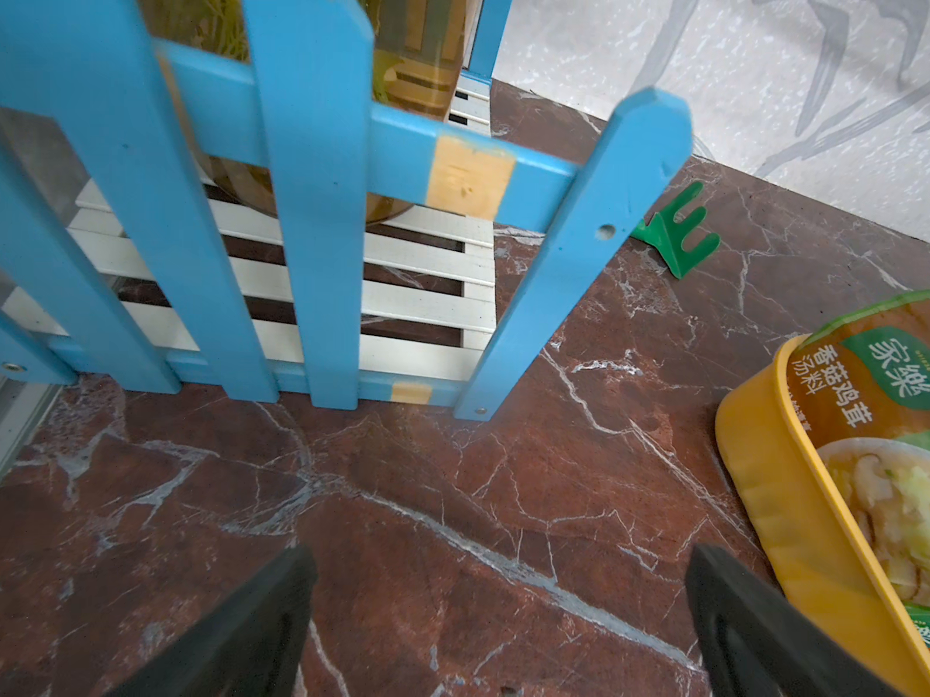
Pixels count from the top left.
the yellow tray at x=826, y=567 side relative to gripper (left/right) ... right
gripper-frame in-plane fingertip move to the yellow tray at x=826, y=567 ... right 16.4 cm, down 9.4 cm
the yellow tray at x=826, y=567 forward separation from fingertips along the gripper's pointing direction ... 6.6 cm
